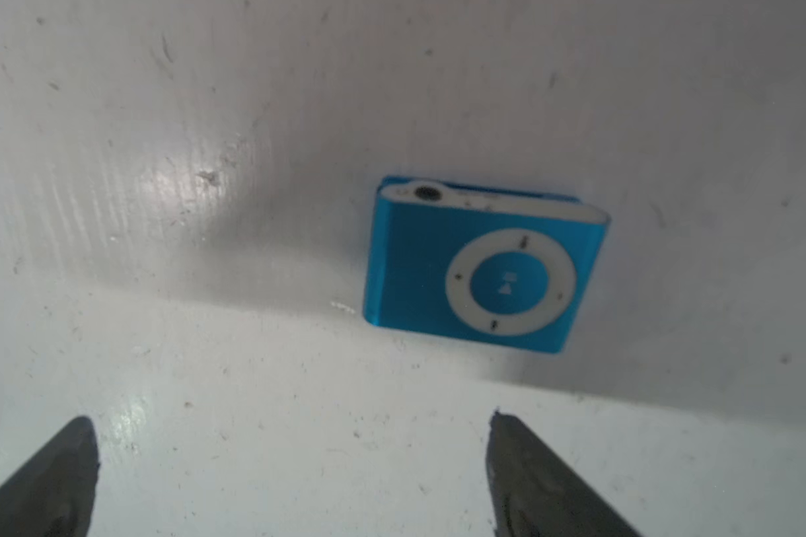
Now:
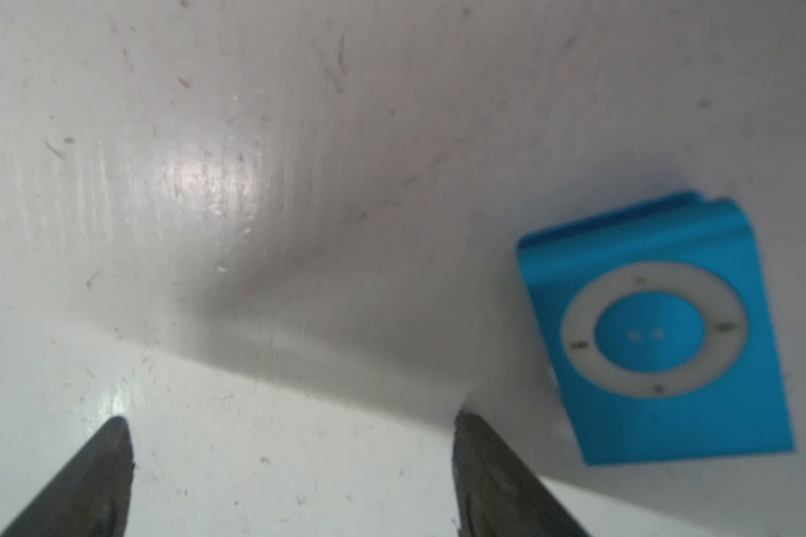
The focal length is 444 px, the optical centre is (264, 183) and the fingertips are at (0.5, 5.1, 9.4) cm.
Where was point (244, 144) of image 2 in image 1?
[110, 131]
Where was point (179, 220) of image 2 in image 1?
[75, 202]
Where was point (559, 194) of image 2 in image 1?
[349, 138]
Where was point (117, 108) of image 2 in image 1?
[7, 114]
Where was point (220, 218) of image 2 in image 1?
[105, 196]
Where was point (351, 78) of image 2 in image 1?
[177, 66]
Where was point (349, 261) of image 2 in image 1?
[211, 217]
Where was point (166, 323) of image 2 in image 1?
[84, 294]
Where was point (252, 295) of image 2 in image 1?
[145, 260]
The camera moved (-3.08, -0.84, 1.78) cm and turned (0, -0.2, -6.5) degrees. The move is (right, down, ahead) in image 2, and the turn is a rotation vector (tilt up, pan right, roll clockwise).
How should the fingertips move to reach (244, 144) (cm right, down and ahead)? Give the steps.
In image 1: (110, 131)
Lens distortion: small
With the camera's turn undone = (110, 131) rotated by (0, 0.2, 6.5) degrees = (119, 114)
Shift in x = 119 - 244 = -125 px
Pixels from centre = 119 - 264 = -145 px
Depth = (focal length · move right - pixels from centre · move ahead) / shift = (444 · (-3.08) - (-145) · 1.78) / (-125) = (-1367.52 - (-258.1)) / (-125) = -1109.42 / (-125) = 8.9 cm
Right of the camera = (x - centre x) · depth / focal length = (244 - 264) · 8.9 / 444 = -0.4 cm
Down from the camera = (y - centre y) · depth / focal length = (144 - 183) · 8.9 / 444 = -0.8 cm
Offset = (right, down, depth) - fingertips = (-0.4, -0.8, 8.9) - (0.5, 5.1, 9.4) = (-0.9, -5.9, -0.5) cm
Between the fingers? no
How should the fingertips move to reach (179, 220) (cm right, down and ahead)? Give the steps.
In image 1: (75, 202)
Lens distortion: small
With the camera's turn undone = (75, 202) rotated by (0, 0.2, 6.5) degrees = (76, 181)
Shift in x = 76 - 179 = -103 px
Pixels from centre = 76 - 264 = -188 px
Depth = (focal length · move right - pixels from centre · move ahead) / shift = (444 · (-3.08) - (-188) · 1.78) / (-103) = (-1367.52 - (-334.64)) / (-103) = -1032.88 / (-103) = 10.0 cm
Right of the camera = (x - centre x) · depth / focal length = (179 - 264) · 10.0 / 444 = -1.9 cm
Down from the camera = (y - centre y) · depth / focal length = (220 - 183) · 10.0 / 444 = 0.8 cm
Offset = (right, down, depth) - fingertips = (-1.9, 0.8, 10.0) - (0.5, 5.1, 9.4) = (-2.4, -4.3, 0.6) cm
Between the fingers? no
